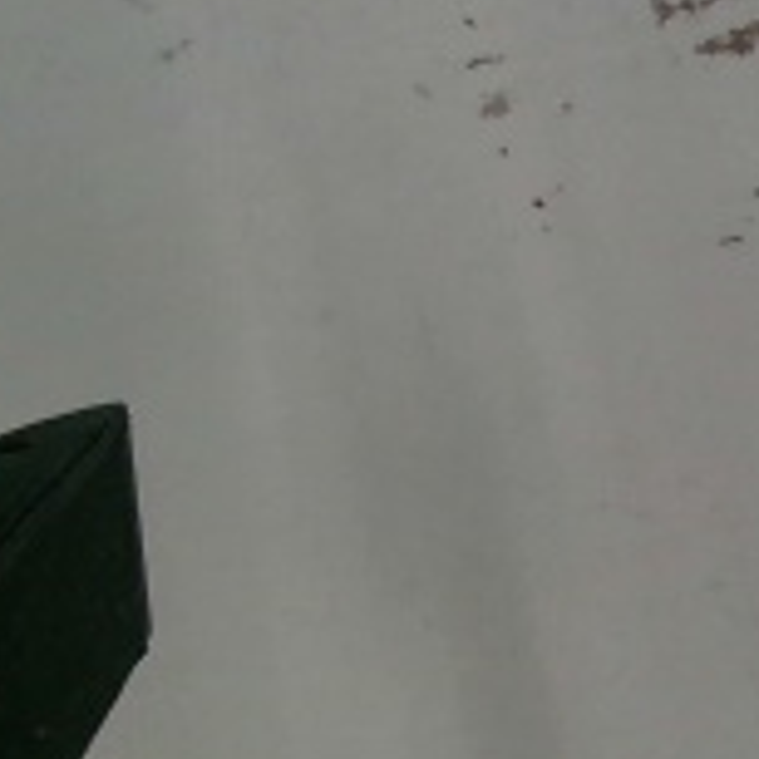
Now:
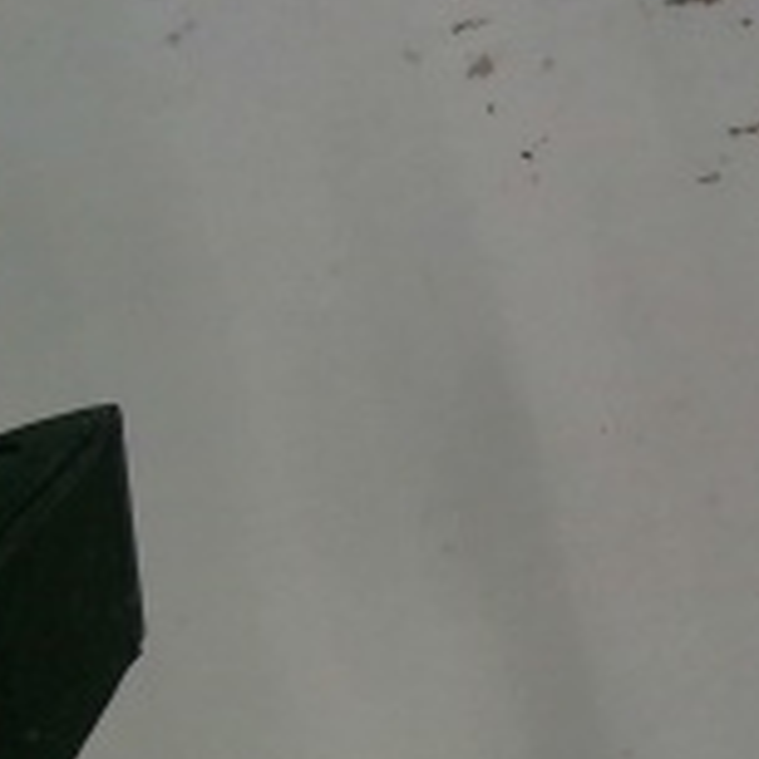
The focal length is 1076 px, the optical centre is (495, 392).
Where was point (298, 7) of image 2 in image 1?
[303, 30]
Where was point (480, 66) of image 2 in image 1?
[495, 106]
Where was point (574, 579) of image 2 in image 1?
[564, 663]
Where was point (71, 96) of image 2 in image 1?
[52, 110]
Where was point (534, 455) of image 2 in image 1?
[529, 527]
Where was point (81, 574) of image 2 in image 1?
on the gripper
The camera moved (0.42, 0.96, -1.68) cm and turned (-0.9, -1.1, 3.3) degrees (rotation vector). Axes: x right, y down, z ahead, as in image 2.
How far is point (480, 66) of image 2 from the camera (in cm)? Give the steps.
In image 1: (495, 106)
Lens distortion: small
With the camera's turn undone = (495, 106) rotated by (0.9, 1.1, -3.3) degrees = (499, 88)
Parallax in y = 88 - 66 = 22 px
Pixels from centre = 88 - 392 = -304 px
Depth = (focal length * move down - pixels from centre * move ahead) / parallax = (1076 * 0.96 - (-304) * (-1.68)) / 22 = (1032.96 - 510.72) / 22 = 522.24 / 22 = 23.7 cm
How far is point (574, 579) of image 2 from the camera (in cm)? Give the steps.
In image 1: (564, 663)
Lens distortion: small
With the camera's turn undone = (564, 663) rotated by (0.9, 1.1, -3.3) degrees = (599, 641)
Parallax in y = 641 - 579 = 62 px
Pixels from centre = 641 - 392 = 249 px
Depth = (focal length * move down - pixels from centre * move ahead) / parallax = (1076 * 0.96 - 249 * (-1.68)) / 62 = (1032.96 - (-418.32)) / 62 = 1451.28 / 62 = 23.4 cm
